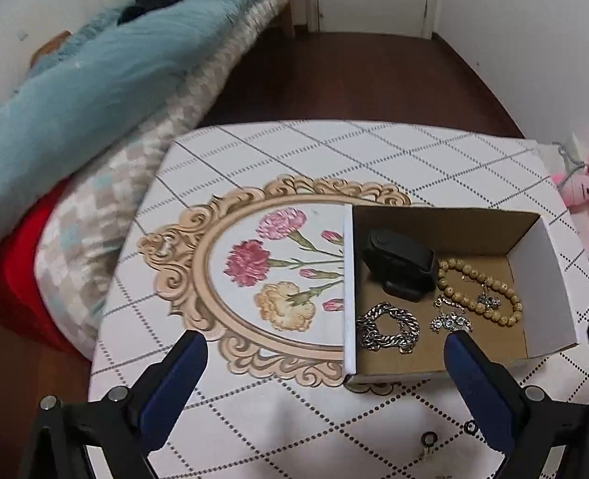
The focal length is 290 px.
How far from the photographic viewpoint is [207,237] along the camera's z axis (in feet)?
0.954

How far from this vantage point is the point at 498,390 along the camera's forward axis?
0.059m

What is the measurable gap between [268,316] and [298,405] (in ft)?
0.260

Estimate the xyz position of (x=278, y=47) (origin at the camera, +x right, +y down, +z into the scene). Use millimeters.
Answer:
(-140, -1269, 1613)

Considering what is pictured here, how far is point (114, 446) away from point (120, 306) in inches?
9.96

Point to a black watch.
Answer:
(399, 264)

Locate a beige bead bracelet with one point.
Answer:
(481,291)

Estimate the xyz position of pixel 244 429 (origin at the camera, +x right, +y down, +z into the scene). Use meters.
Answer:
(-0.043, 0.148, 0.190)

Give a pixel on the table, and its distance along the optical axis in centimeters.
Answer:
(275, 446), 18.1 centimeters

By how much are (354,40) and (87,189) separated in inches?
77.16

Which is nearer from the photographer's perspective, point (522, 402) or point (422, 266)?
point (522, 402)

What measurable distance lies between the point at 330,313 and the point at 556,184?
0.776 m

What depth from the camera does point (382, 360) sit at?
0.207m

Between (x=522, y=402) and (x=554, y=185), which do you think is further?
(x=554, y=185)

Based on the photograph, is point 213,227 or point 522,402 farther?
point 213,227

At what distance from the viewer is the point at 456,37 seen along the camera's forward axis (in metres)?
1.299

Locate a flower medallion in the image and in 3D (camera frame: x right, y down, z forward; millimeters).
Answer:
[275, 267], at (-18, 26, 264)

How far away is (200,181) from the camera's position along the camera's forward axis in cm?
33.7

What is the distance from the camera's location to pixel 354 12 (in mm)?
1590

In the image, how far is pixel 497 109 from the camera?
1028 mm

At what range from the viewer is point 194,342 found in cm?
10.0

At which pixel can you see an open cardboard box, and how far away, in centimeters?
[552, 286], 16.2 centimeters

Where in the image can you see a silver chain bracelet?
(387, 328)
